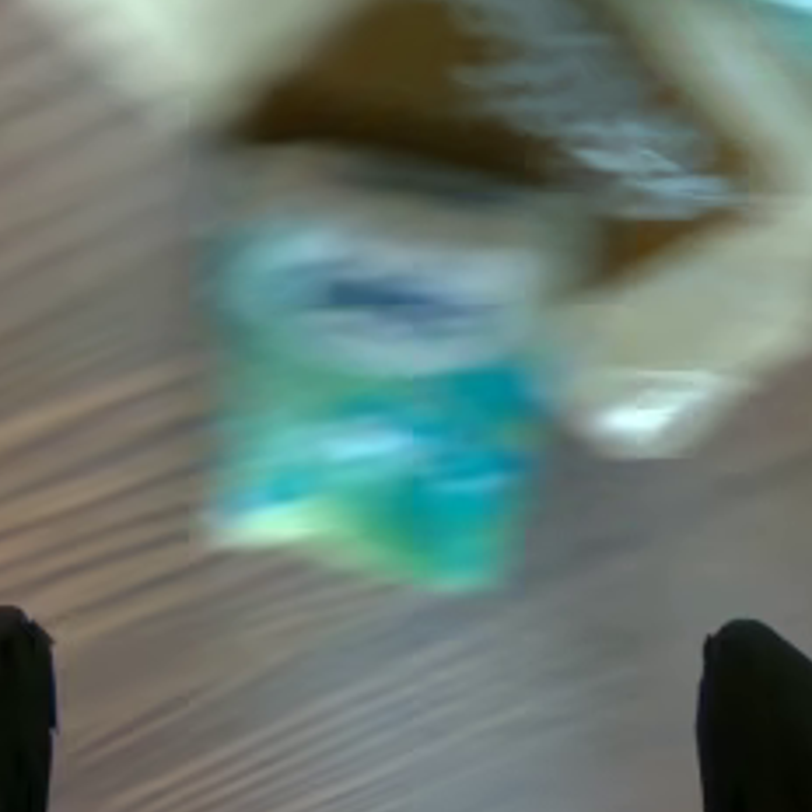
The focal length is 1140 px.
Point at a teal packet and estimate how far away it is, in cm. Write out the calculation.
Pixel: (393, 264)
Endpoints: (218, 337), (542, 398)
Size in pixels = sqrt((542 - 218)^2 + (398 - 337)^2) = 330 px
Real size: about 5.3 cm
Distance from the camera = focal length * real size / size in pixels = 1140 * 5.3 / 330 = 18.3 cm
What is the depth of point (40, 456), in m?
0.226
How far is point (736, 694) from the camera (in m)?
0.085
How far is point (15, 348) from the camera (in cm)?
21.9
